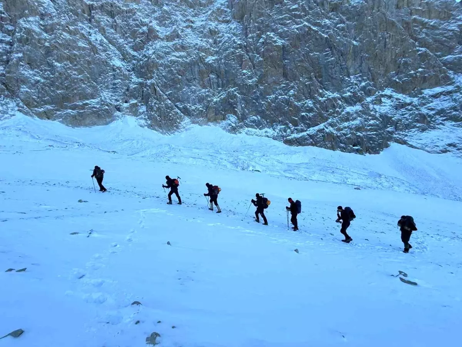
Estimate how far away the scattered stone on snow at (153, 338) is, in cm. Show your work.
Endpoints: (146, 337), (159, 337)
Actual size: about 16.9 cm
Size in the image = 159 - 146 = 13 px
Focal length: about 270 px
Distance from the camera = focal length * actual size / size in the image = 270 * 16.9 / 13 = 351.0 cm
